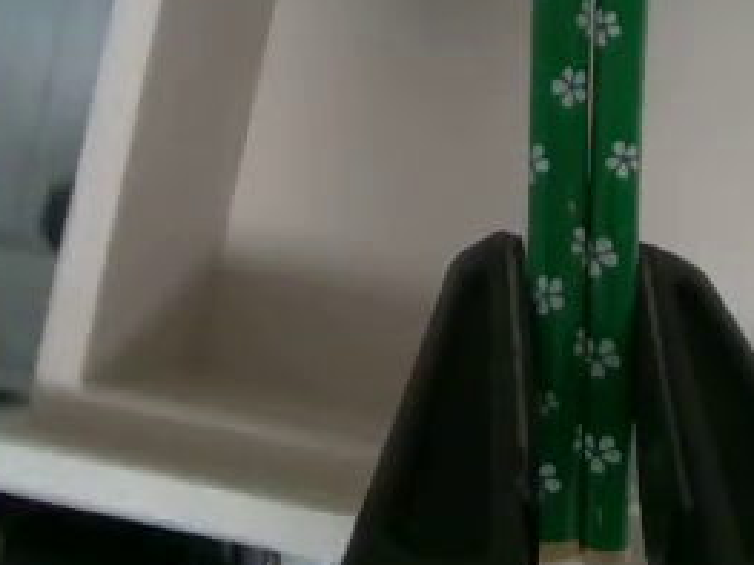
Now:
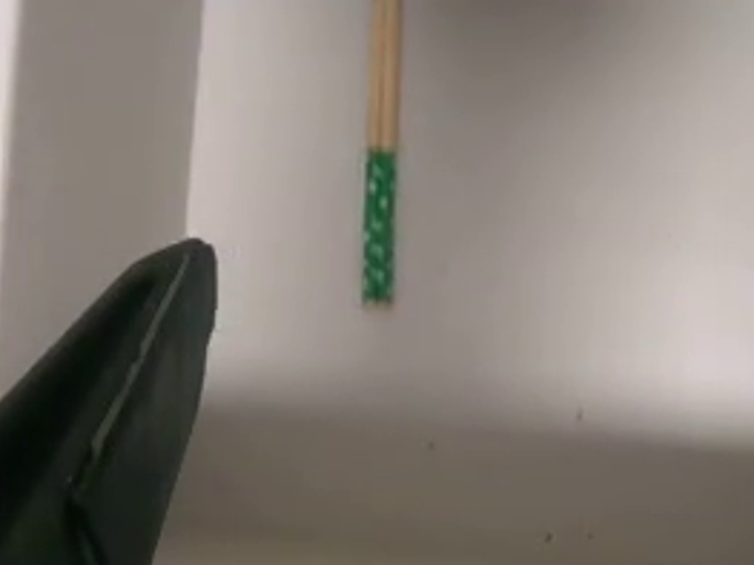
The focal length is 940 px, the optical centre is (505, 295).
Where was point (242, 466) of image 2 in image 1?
[277, 326]
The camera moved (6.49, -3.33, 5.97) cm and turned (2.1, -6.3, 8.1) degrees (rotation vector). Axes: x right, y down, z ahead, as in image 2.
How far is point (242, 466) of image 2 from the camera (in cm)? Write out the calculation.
Match in image 1: (277, 326)
Lens distortion: small
Corrected for the turn = (277, 326) rotated by (-2.1, 6.3, -8.1) degrees = (392, 384)
Disparity in x = 392 - 242 = 150 px
Pixels from centre = 392 - 505 = -113 px
Depth = (focal length · move right - pixels from centre · move ahead) / disparity = (940 · 6.49 - (-113) · 5.97) / 150 = (6100.6 - (-674.61)) / 150 = 6775.21 / 150 = 45.2 cm
